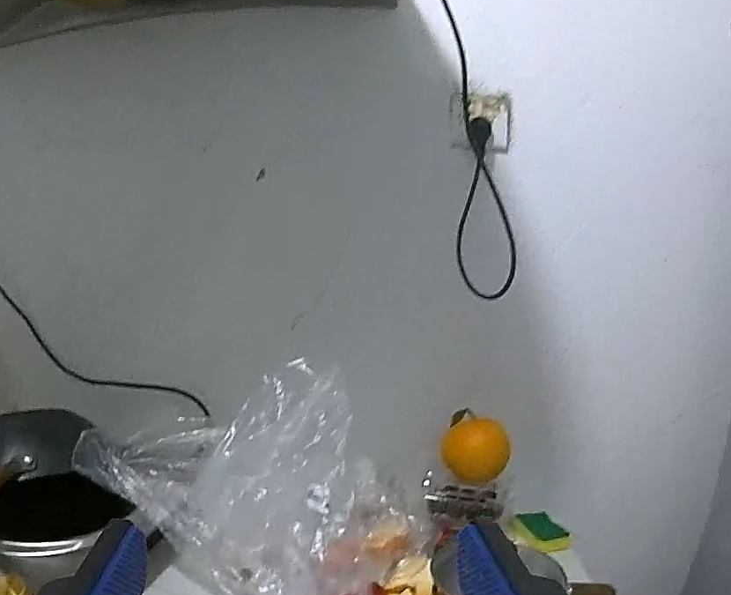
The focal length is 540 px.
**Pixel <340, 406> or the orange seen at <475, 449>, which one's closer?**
Pixel <340, 406>.

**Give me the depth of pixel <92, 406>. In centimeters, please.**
That's 83.9cm.

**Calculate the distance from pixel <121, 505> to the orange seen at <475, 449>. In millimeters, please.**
I'd say 461mm.

